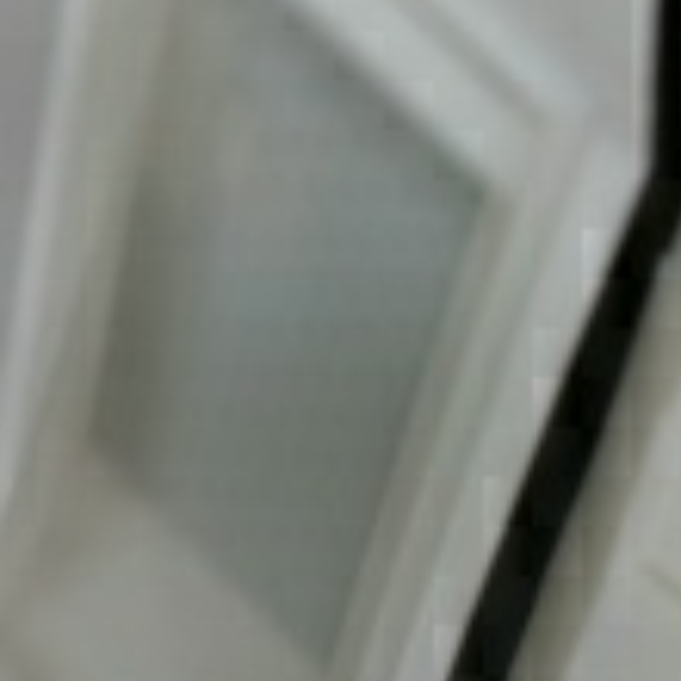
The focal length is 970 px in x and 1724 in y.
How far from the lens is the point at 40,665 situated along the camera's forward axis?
0.606 feet

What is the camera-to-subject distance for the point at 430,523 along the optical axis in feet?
0.419

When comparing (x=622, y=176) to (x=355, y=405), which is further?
(x=355, y=405)

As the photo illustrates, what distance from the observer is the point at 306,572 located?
212 millimetres

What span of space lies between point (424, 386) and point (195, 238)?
0.049 m

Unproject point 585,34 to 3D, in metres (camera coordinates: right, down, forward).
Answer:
(0.029, -0.021, 0.116)

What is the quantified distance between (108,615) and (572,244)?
4.81 inches

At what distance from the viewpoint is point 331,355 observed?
0.640 feet

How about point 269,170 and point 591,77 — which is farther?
point 269,170

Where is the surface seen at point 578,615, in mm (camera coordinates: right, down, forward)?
(40, 26, 164)

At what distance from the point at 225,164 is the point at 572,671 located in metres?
0.083

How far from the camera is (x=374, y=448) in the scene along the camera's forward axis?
0.198m

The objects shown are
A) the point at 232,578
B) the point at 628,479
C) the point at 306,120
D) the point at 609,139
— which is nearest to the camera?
the point at 609,139

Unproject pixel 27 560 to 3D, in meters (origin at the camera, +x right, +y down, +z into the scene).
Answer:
(-0.063, 0.025, 0.197)

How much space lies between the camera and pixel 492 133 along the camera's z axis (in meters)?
0.114

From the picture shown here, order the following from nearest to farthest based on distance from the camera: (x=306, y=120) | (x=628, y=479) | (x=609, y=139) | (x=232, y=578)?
(x=609, y=139) < (x=628, y=479) < (x=306, y=120) < (x=232, y=578)

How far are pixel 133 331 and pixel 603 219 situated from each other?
0.407 ft

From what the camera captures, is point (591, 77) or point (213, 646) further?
point (213, 646)

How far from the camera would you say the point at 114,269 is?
0.203m

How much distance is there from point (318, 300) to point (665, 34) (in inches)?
2.77

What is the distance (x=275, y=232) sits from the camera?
0.191 meters

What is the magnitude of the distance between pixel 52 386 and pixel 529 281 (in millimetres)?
103

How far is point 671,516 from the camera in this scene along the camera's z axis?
0.489 ft
